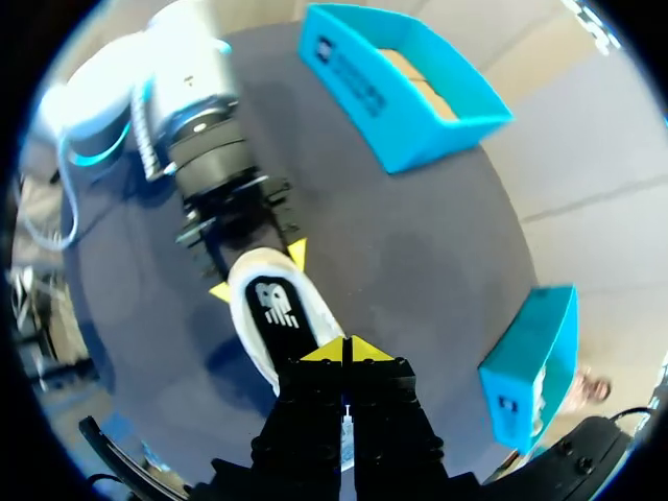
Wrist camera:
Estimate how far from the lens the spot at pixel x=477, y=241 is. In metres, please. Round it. 0.38 m from the camera.
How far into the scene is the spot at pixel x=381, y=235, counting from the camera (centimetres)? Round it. That's 32 cm.
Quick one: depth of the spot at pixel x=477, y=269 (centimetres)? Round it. About 37 cm.
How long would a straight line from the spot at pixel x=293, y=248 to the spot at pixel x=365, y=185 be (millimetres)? Estimated: 158 mm.
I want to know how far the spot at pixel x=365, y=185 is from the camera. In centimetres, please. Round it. Looks like 32 cm.
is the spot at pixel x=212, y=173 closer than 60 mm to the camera No
